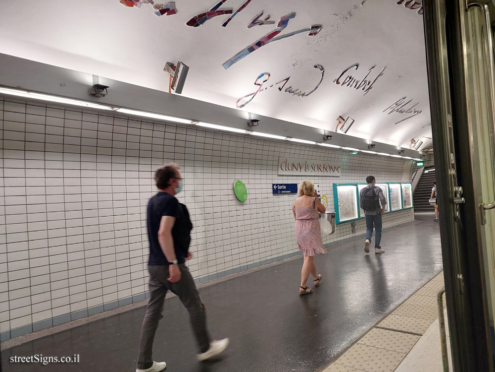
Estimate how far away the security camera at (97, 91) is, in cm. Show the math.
Opposite edges: (88, 90), (107, 90)
True span ≈ 23.5 cm
Span in the image = 107 − 88 = 19 px
Focal length ≈ 310 px
Distance from the camera = focal length × true span ÷ span in the image = 310 × 23.5 ÷ 19 = 383.4 cm
